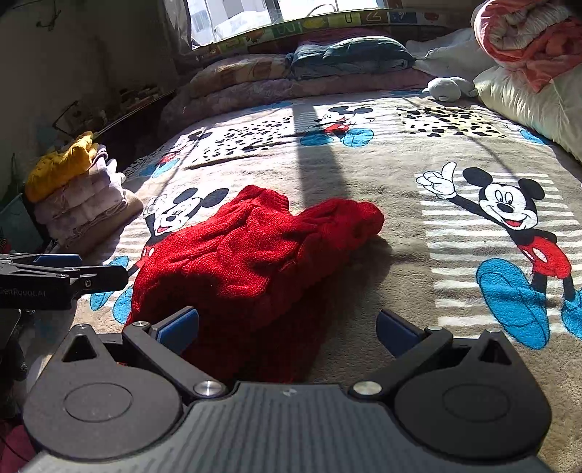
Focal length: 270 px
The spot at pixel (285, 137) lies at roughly 70.3 centimetres from the camera.
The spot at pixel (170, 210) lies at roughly 54.9 centimetres from the camera.
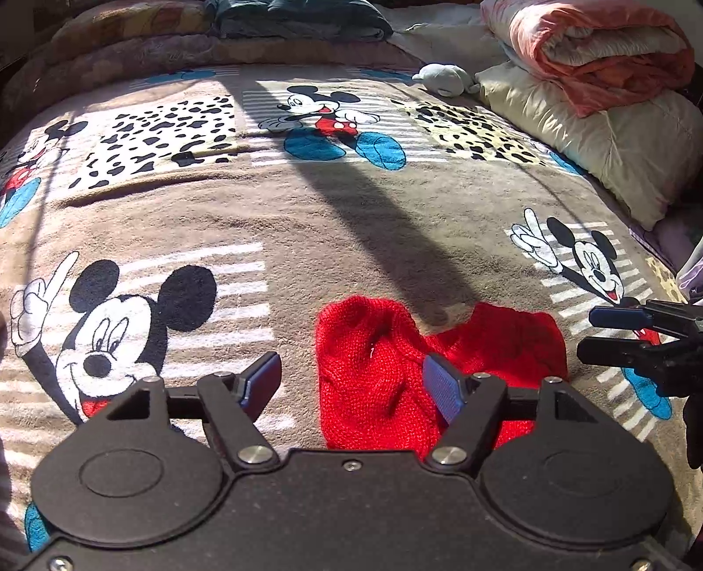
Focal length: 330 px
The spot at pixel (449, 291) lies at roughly 31.1 centimetres from the camera.
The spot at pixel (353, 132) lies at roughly 50.0 centimetres from the camera.
